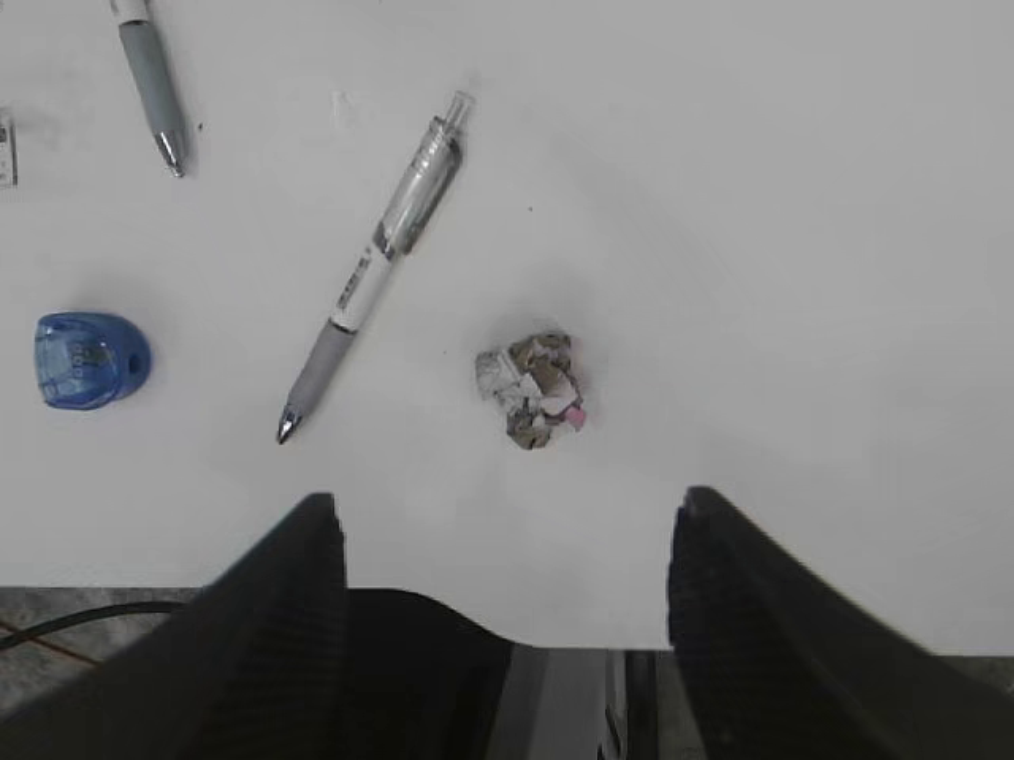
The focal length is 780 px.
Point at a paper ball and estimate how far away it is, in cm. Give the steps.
Pixel: (534, 388)
Edge pixels: (494, 399), (576, 383)
Size in pixels = √((576 - 494)² + (399 - 383)²) = 84 px
True size ≈ 3.0 cm
Depth = focal length × true size / size in pixels = 780 × 3.0 / 84 = 27.9 cm
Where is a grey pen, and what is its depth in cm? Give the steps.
Pixel: (373, 269)
Edge pixels: (290, 437), (470, 97)
Size in pixels = √((470 - 290)² + (437 - 97)²) = 385 px
True size ≈ 14.7 cm
Depth = focal length × true size / size in pixels = 780 × 14.7 / 385 = 29.8 cm
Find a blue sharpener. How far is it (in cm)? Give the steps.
Pixel: (89, 358)
Edge pixels: (92, 312), (92, 409)
Size in pixels = 409 - 312 = 97 px
True size ≈ 3.7 cm
Depth = focal length × true size / size in pixels = 780 × 3.7 / 97 = 29.8 cm
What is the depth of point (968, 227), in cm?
26.2
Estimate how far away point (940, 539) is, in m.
0.28
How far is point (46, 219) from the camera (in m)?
0.31
